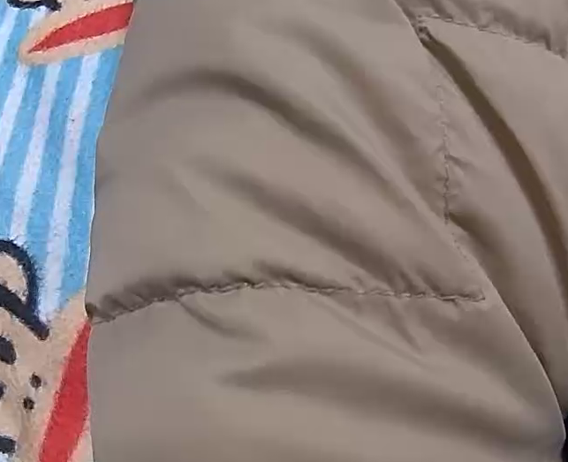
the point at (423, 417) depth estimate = 7 centimeters
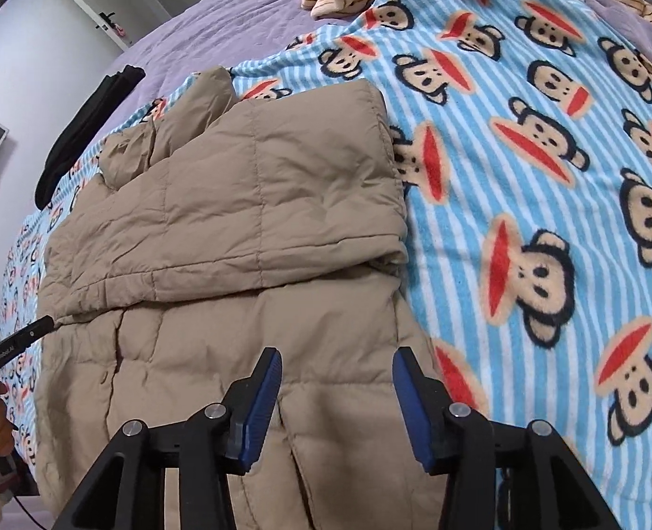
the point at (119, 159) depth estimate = 29 centimeters
